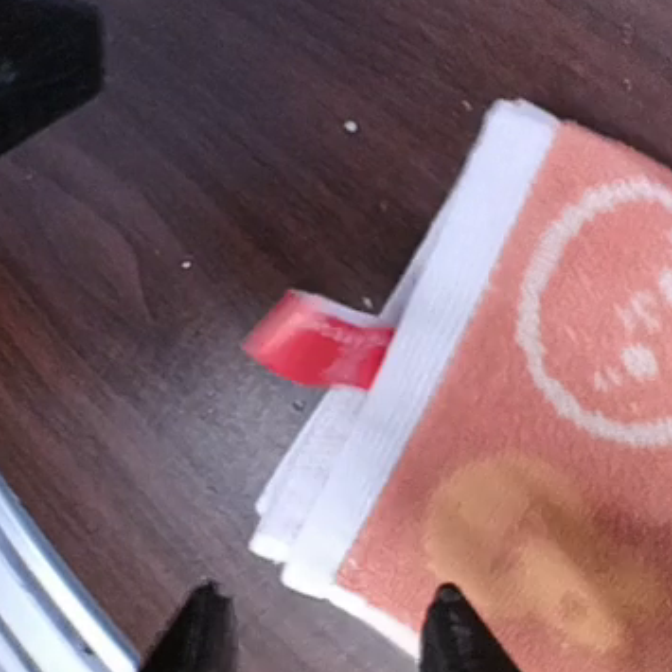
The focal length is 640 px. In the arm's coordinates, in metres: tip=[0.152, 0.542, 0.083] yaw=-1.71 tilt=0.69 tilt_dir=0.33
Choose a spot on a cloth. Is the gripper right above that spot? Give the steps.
Cloth: pixel (633, 421)
Going straight down, the gripper lands at: (398, 548)
Gap right in the picture ≈ 0.051 m
Gap up in the picture ≈ 0.028 m
Picture right, in the arm's axes = (cos(yaw), sin(yaw)) = (cos(-1.71), sin(-1.71)) = (-0.139, -0.990)
Picture up, in the arm's axes = (-sin(yaw), cos(yaw)) = (0.990, -0.139)
Move = gap right × picture right + gap up × picture up = 0.051 × (-0.139, -0.990) + 0.028 × (0.990, -0.139) = (0.021, -0.054) m
Goal = tip + move = (0.152, 0.542) + (0.021, -0.054) = (0.173, 0.488) m
Distance to move = √(0.021² + (-0.054)²) = 0.058 m
Lined up (within 0.02 m)? 0.058 ≥ 0.02, so no
